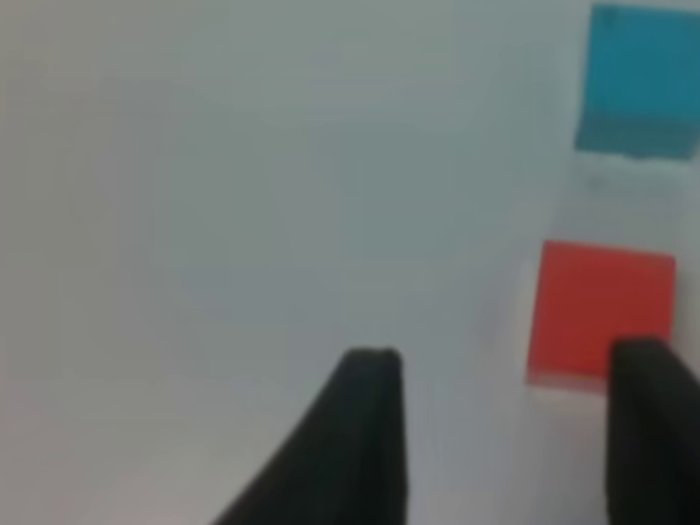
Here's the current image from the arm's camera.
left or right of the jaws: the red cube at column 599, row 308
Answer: right
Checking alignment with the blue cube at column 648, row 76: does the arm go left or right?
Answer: right
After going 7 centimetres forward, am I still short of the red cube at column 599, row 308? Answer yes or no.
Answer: Yes
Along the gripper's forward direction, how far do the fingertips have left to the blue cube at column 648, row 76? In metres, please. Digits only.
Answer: 0.215
